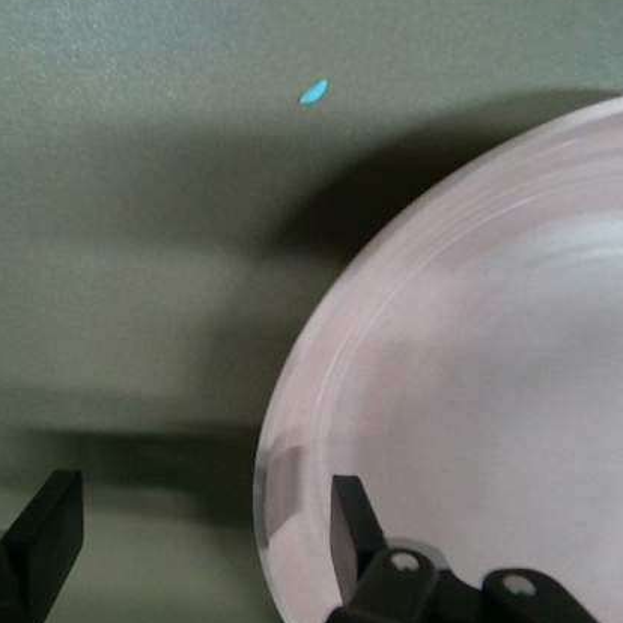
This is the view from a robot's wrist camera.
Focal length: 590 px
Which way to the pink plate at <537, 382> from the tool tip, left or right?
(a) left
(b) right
(b)
